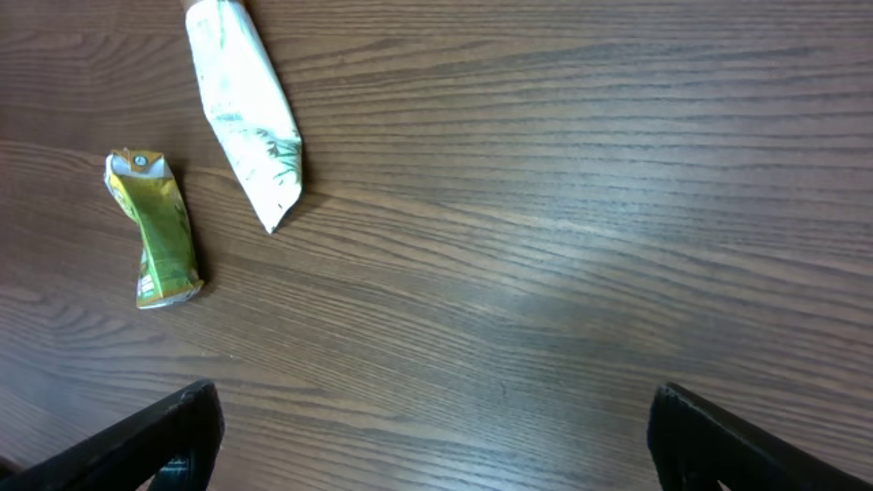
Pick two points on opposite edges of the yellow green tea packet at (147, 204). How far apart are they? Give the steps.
Physical span ≈ 13.1 cm
Endpoints: (134, 151), (172, 301)
Span in pixels = √((172 - 134)² + (301 - 151)²) = 155 px
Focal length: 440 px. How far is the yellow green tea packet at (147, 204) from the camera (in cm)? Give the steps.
Depth = focal length · physical span / span in pixels = 440 · 13.1 / 155 = 37.2 cm
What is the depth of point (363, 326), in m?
0.35
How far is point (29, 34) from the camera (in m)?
0.50
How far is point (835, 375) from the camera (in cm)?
24.6
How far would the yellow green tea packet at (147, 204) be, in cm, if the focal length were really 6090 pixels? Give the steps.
Depth = focal length · physical span / span in pixels = 6090 · 13.1 / 155 = 514.7 cm
